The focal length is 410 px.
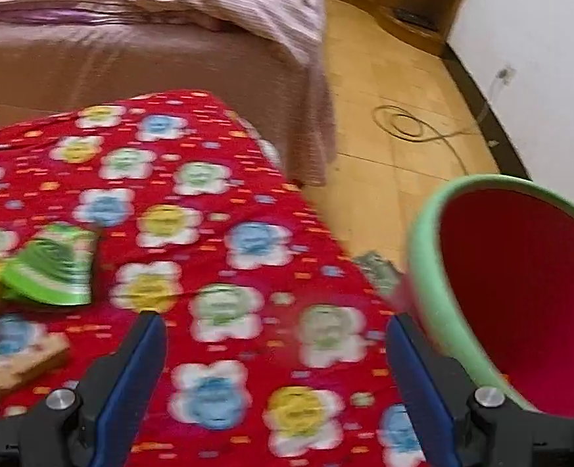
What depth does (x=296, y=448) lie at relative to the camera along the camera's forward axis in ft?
0.573

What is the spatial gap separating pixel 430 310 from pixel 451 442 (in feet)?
0.557

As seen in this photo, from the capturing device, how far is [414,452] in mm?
180

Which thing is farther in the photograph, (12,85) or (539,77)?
(539,77)

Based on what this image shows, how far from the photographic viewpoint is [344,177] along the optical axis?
4.013 feet

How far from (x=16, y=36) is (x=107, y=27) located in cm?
23.7

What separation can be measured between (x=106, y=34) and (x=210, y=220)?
2.214 feet

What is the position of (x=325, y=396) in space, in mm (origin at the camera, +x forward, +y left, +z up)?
(195, -20, -83)

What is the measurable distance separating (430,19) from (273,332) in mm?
2670

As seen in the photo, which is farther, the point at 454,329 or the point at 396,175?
the point at 396,175

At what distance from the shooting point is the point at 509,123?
55.86 inches

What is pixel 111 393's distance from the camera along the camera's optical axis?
0.252 feet

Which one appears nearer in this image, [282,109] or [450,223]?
[450,223]

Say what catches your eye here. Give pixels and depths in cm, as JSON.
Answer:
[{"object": "green wrapper", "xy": [48, 272], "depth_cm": 20.2}, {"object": "green-rimmed bin", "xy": [425, 277], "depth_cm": 23.9}]

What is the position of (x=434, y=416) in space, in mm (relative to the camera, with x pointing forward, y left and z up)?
(76, -31, -39)

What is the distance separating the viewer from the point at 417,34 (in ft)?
7.123

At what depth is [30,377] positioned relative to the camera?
166 mm

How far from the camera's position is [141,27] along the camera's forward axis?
707mm
